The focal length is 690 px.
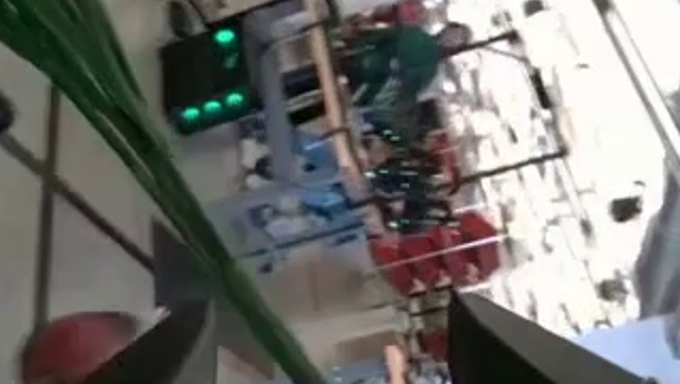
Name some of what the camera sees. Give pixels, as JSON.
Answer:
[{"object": "stems", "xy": [278, 346]}]

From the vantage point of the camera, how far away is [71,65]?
14.2 cm

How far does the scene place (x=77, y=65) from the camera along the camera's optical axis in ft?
0.47

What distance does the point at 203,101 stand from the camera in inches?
128.85

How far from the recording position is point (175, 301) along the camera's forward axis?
9.285 ft

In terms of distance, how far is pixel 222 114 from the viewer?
3.35 metres

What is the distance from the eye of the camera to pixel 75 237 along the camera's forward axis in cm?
220.0

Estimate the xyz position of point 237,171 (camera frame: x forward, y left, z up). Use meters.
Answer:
(3.787, 0.574, 0.111)

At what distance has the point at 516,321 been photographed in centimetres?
9.4

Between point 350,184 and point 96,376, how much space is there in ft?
10.67

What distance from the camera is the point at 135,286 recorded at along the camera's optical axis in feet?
8.28

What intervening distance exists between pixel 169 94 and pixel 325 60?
78.0cm

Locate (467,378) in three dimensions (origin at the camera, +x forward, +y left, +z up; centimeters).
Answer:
(9.7, -1.7, -2.6)
